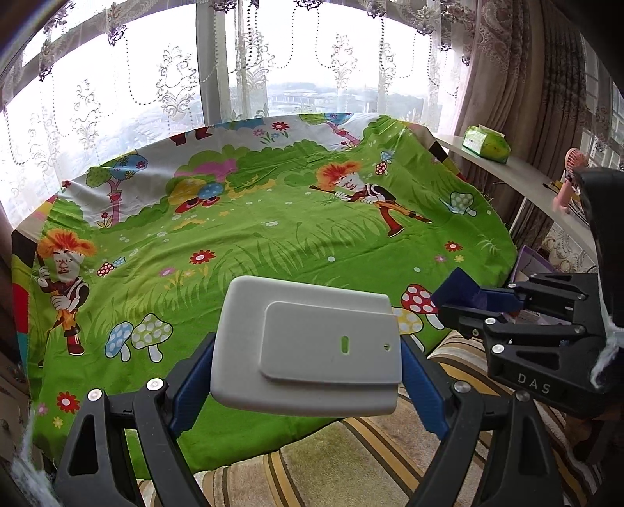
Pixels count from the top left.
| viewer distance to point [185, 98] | 43 cm |
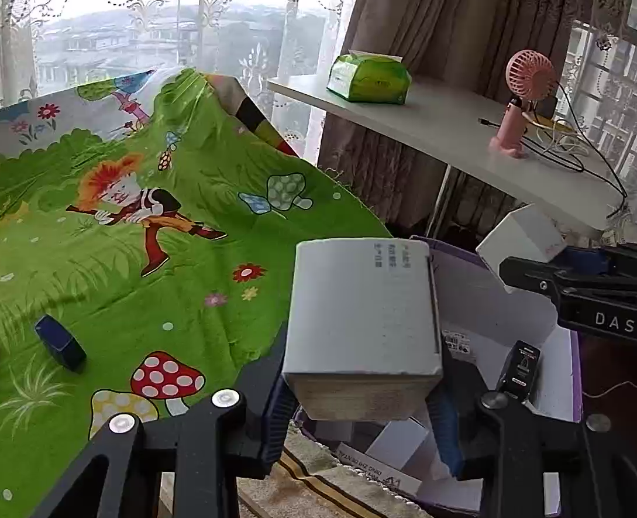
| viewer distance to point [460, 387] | 8 cm |
